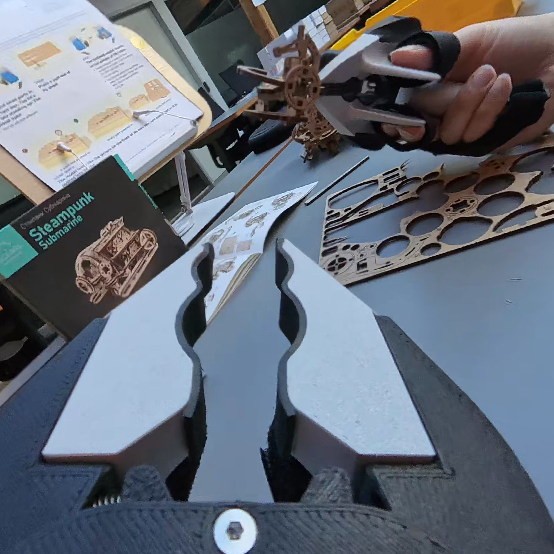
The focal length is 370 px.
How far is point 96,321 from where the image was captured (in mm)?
91

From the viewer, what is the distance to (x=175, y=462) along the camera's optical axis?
0.074 meters

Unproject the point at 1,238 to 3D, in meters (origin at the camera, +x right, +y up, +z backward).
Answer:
(-0.280, 0.040, -0.349)

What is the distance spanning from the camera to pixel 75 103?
0.513 m

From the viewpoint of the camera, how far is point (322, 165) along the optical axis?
0.536 metres

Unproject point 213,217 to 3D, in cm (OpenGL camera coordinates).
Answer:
(-11.2, 10.2, -62.4)

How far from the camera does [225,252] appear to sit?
1.469ft

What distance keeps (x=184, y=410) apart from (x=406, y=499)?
4.1cm

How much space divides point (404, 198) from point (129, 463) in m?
0.312

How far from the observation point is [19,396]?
2.74 inches

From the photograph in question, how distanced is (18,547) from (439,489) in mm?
62

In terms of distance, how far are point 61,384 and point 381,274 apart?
22.7cm

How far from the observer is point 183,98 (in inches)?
24.16

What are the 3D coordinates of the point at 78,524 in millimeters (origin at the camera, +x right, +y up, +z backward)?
(-28, -35, -49)

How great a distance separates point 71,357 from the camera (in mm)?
79

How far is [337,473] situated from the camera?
61 mm
